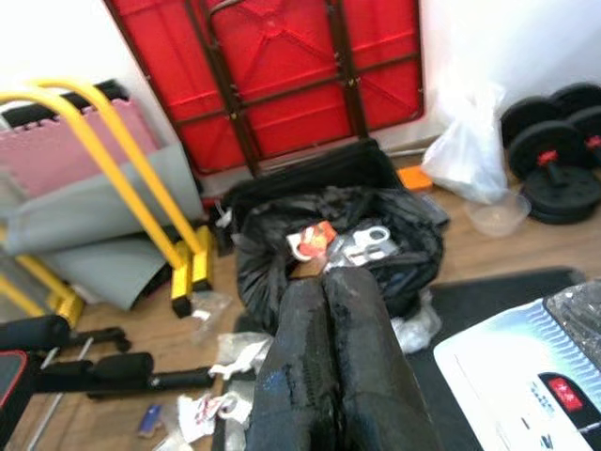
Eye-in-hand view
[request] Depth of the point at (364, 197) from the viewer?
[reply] 40.1 in
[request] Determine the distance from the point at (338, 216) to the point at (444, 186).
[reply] 17.2 in
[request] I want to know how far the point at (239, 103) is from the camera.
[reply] 48.1 in
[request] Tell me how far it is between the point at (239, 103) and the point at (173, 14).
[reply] 11.9 in
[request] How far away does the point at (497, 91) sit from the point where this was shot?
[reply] 45.9 in
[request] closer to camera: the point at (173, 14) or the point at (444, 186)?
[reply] the point at (173, 14)
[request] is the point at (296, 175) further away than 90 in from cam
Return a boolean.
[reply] false
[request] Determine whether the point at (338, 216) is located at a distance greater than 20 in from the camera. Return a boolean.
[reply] true
